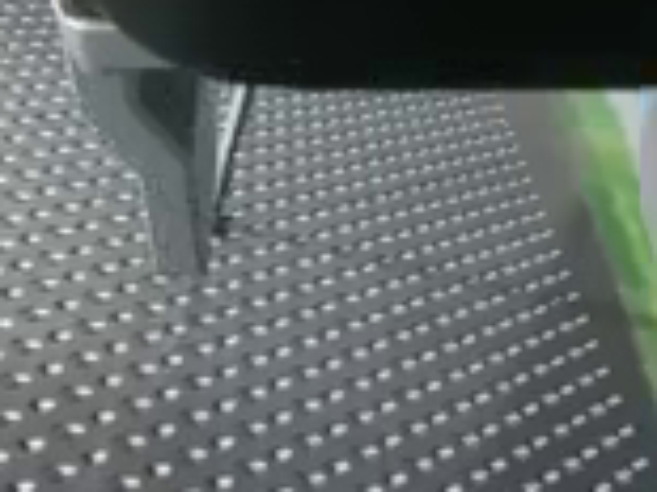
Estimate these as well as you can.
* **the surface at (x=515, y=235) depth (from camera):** 0.64 m
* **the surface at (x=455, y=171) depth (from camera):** 0.68 m
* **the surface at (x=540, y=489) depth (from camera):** 0.46 m
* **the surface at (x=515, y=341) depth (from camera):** 0.55 m
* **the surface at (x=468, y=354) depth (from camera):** 0.52 m
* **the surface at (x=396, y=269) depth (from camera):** 0.57 m
